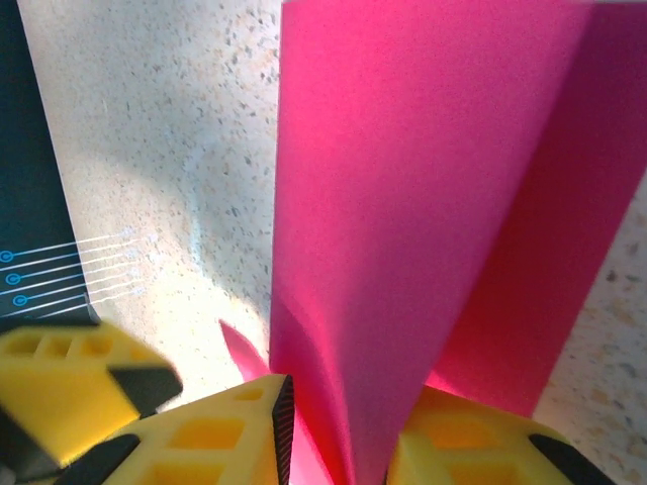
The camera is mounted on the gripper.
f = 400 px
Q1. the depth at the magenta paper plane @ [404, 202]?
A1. 8.6 cm

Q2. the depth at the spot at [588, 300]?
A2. 6.9 cm

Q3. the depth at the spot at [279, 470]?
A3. 7.3 cm

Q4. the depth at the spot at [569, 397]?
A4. 7.6 cm

